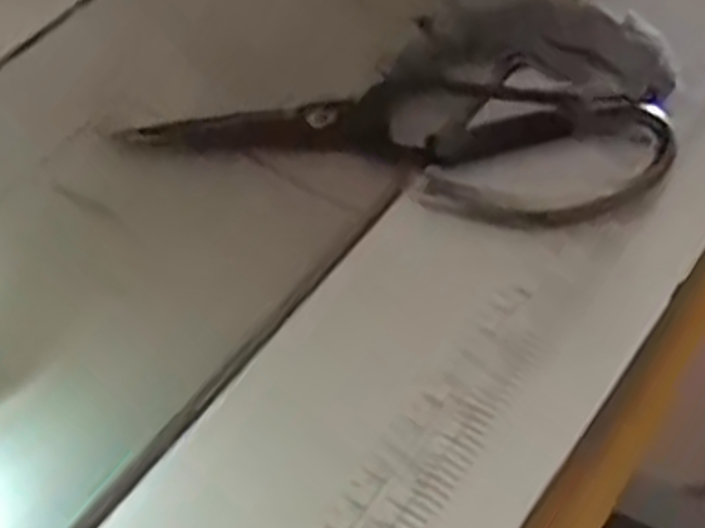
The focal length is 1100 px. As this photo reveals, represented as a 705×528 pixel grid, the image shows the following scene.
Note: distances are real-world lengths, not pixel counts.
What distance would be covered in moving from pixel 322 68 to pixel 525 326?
15.5 centimetres

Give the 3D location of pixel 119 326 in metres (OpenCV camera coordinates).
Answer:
(-0.075, 0.020, 0.360)

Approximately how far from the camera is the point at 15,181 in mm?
400

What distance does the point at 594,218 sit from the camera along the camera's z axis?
1.181 ft

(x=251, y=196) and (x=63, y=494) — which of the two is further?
(x=251, y=196)

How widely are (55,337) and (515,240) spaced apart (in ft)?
0.500

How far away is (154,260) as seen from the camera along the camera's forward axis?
37.5 cm

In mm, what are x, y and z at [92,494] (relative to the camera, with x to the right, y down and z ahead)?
(-75, 66, 322)

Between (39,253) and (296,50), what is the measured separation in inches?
5.74

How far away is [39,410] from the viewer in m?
0.342

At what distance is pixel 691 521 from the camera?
1.004 meters

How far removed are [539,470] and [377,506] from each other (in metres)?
0.054

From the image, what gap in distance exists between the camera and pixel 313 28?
464 mm

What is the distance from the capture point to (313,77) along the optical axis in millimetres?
444

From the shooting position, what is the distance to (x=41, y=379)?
35.1 cm

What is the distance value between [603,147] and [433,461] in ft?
0.444

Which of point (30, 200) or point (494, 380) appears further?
point (30, 200)

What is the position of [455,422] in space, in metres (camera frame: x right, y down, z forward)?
(0.030, 0.047, 0.323)

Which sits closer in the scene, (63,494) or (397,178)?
(63,494)

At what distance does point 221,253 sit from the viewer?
0.371m

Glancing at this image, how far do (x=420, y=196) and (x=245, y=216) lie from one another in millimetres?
60
